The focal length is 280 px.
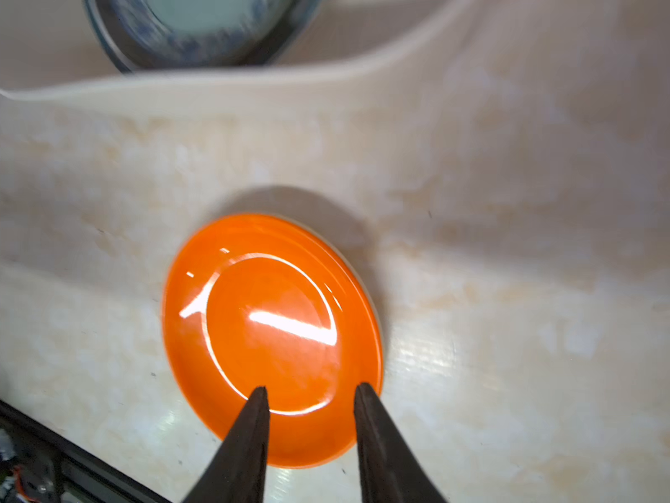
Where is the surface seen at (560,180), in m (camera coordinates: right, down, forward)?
(0.105, -0.032, 0.140)

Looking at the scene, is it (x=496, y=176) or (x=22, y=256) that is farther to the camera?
(x=22, y=256)

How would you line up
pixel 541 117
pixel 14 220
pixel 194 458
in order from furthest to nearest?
1. pixel 14 220
2. pixel 194 458
3. pixel 541 117

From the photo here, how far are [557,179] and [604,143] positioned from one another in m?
0.02

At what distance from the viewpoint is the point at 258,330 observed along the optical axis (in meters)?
0.19

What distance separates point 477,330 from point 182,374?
0.20 meters

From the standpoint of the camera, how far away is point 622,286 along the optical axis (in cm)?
14.1

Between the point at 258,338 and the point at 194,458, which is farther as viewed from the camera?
the point at 194,458

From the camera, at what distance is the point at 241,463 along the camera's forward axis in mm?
64

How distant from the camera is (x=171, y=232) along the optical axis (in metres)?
0.21

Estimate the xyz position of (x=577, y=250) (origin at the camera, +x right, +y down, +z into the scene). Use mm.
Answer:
(114, -1, 143)

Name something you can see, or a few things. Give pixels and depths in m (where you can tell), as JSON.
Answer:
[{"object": "cream plastic bin", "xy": [225, 87]}, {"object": "orange plate", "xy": [272, 340], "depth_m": 0.192}]

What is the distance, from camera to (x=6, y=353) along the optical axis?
308 millimetres

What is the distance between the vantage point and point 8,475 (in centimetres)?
31.2

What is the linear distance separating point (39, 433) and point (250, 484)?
0.43 metres

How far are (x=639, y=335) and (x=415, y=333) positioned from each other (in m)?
0.10

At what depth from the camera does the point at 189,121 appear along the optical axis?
0.19m

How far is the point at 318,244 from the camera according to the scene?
0.15m
